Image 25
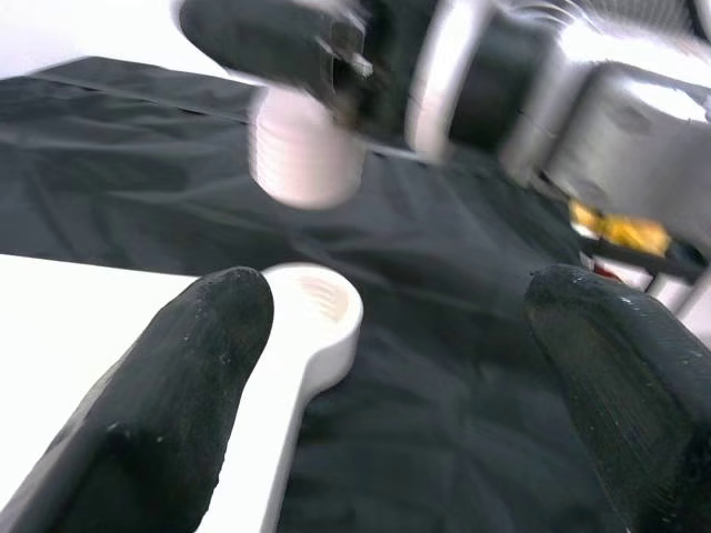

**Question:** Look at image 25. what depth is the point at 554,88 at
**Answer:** I'd estimate 118 mm.

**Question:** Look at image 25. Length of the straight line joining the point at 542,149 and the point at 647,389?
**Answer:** I get 83 mm.

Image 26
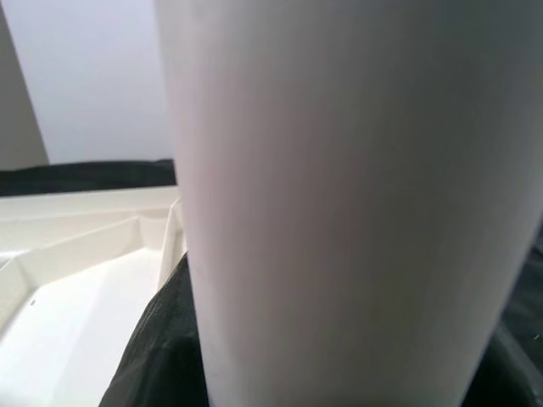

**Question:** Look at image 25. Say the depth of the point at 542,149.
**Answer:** Looks like 128 mm.

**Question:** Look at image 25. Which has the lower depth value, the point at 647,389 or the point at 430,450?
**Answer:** Pretty sure it's the point at 647,389.

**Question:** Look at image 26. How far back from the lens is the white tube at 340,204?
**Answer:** It's roughly 45 mm from the lens.

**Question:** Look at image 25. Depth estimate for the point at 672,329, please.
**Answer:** The point at 672,329 sits about 68 mm away.

